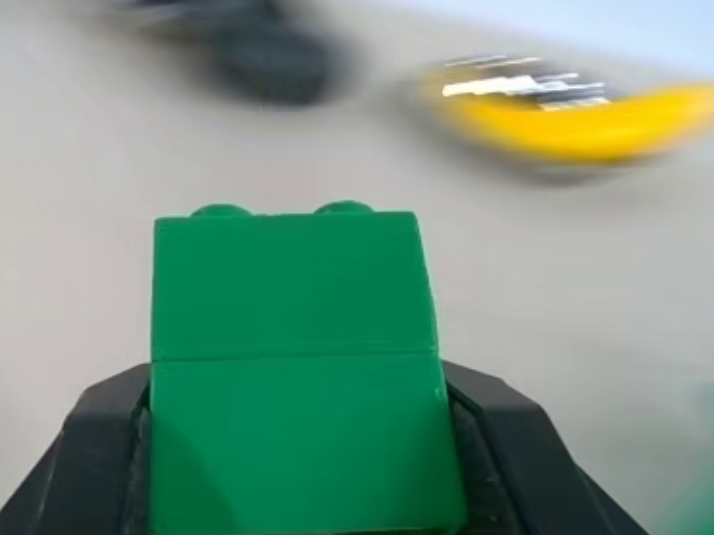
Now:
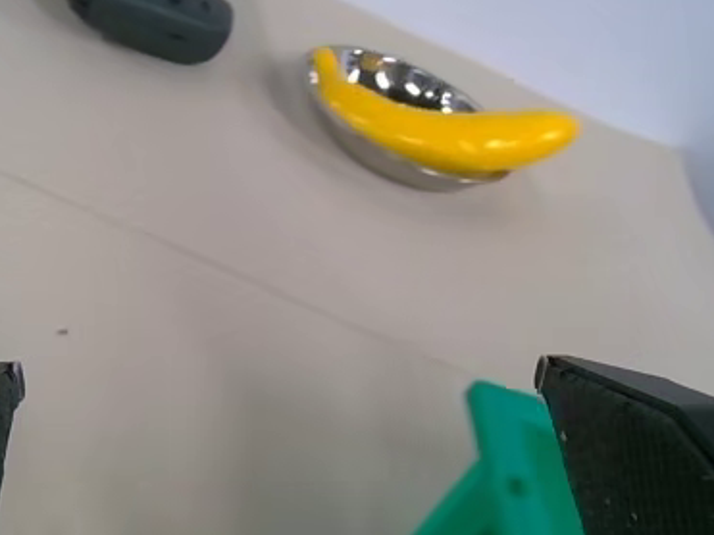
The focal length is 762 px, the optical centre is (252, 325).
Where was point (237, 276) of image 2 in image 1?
hidden
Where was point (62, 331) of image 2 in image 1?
hidden
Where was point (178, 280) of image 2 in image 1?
hidden
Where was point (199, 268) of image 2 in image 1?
hidden
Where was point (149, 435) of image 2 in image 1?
hidden
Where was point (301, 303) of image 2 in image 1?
[492, 325]
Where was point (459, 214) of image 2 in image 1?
[612, 204]
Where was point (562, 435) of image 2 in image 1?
on the gripper
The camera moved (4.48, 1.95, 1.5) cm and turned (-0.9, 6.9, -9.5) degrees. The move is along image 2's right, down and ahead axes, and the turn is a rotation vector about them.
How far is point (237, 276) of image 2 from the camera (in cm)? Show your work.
Same point in image 1: hidden, so can't triangulate
Depth ≈ 34.4 cm
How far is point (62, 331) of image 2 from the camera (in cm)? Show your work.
Same point in image 1: hidden, so can't triangulate
Depth ≈ 28.4 cm
